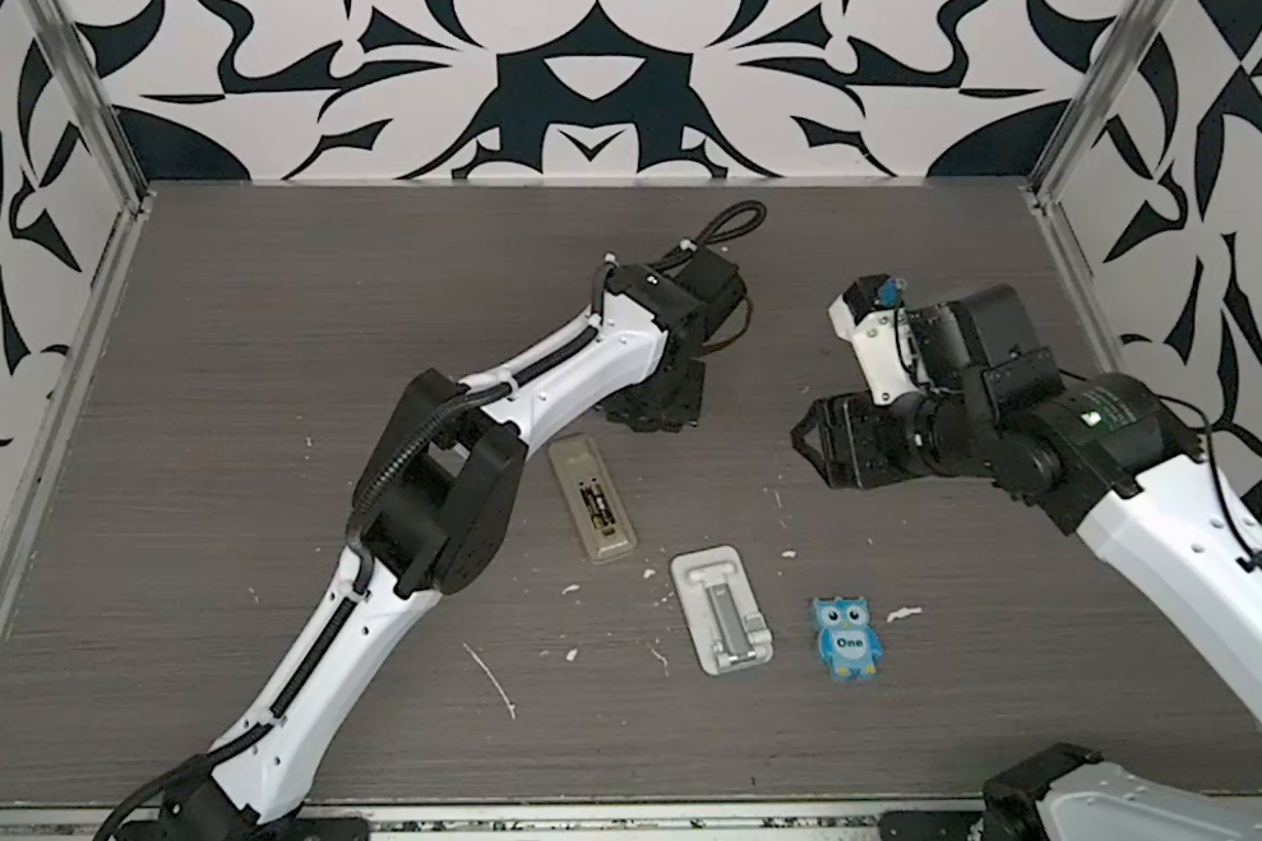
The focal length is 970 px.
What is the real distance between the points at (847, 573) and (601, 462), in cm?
25.2
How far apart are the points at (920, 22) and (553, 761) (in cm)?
86.7
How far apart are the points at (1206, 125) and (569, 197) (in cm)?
69.9
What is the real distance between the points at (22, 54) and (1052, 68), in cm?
117.2
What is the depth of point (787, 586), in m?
0.902
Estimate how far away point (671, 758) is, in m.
0.810
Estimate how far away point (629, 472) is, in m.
0.958
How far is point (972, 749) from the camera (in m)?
0.815
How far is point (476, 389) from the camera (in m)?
0.643
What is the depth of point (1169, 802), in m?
0.577
